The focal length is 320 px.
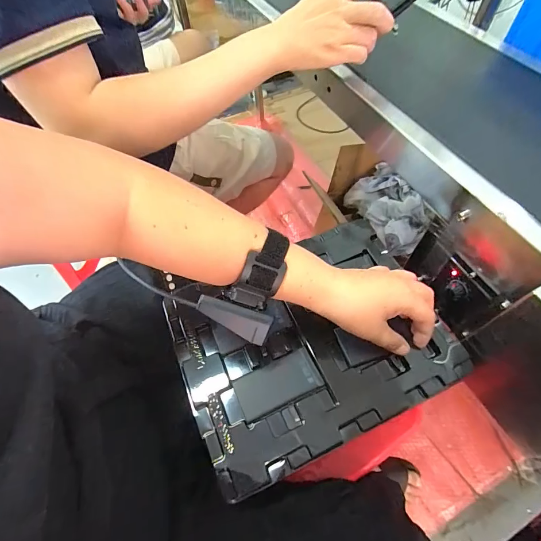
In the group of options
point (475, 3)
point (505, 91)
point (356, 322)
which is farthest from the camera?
point (475, 3)

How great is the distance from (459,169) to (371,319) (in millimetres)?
176

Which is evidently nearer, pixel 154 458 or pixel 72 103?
pixel 154 458

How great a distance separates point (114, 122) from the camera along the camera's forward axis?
37.8 cm

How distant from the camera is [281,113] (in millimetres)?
1790

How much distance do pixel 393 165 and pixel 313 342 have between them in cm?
74.7

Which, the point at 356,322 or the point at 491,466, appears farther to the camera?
the point at 491,466

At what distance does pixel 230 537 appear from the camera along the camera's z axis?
30.1 cm

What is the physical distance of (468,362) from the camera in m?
0.336

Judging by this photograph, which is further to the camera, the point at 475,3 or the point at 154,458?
the point at 475,3

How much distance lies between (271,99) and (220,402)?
1849 millimetres

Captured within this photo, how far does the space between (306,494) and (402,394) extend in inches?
6.22

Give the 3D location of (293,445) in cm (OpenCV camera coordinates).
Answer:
(2.1, 16.5, 30.1)

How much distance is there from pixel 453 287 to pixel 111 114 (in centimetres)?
44.0

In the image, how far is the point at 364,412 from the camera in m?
0.314

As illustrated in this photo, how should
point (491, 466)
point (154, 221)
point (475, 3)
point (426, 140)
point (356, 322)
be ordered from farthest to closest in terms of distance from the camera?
point (491, 466) → point (475, 3) → point (426, 140) → point (356, 322) → point (154, 221)

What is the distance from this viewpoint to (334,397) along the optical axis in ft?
1.063

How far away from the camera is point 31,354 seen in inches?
6.69

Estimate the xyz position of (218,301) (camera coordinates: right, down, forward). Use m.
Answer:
(-0.047, 0.028, 0.291)

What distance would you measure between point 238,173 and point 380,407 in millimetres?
613

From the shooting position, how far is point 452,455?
84.2 cm

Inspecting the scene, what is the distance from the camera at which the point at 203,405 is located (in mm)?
317

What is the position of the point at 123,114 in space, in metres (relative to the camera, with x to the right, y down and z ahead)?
(-0.172, -0.183, 0.376)
